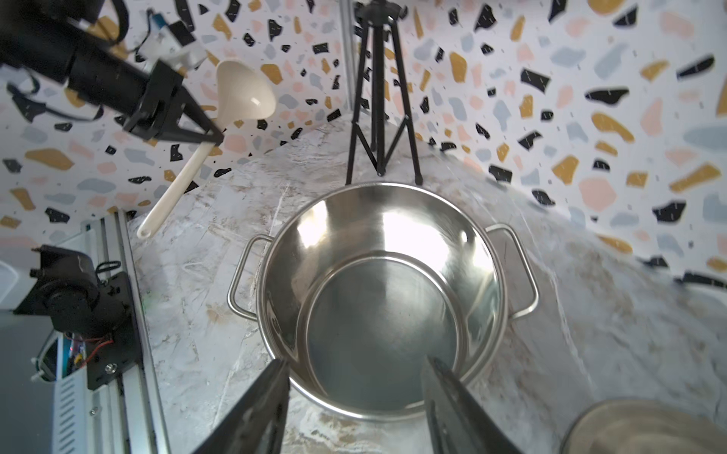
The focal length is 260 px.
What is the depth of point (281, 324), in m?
0.302
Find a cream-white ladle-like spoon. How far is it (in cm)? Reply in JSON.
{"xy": [246, 95], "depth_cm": 37.5}
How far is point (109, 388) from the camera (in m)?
0.381
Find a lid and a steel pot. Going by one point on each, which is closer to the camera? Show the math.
Lid: pixel (627, 426), depth ≈ 30.6 cm
Steel pot: pixel (382, 289), depth ≈ 44.1 cm
Comparison: 30.6 < 44.1
Closer: lid
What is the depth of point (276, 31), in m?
0.645
